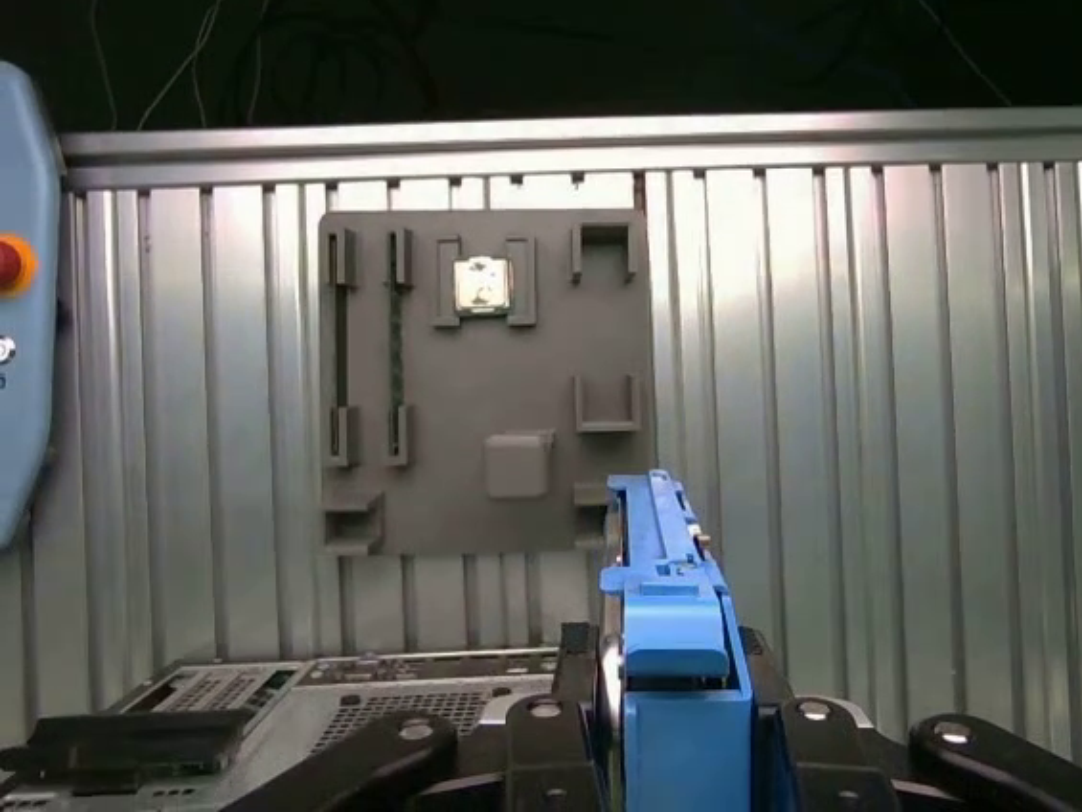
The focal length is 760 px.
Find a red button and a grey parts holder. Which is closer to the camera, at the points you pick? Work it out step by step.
Red button: pixel (10, 257), depth ≈ 43.2 cm
Grey parts holder: pixel (487, 385), depth ≈ 47.6 cm
Comparison: 43.2 < 47.6
Answer: red button
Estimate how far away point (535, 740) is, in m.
0.102
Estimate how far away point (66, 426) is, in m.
0.475
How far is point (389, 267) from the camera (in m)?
0.458
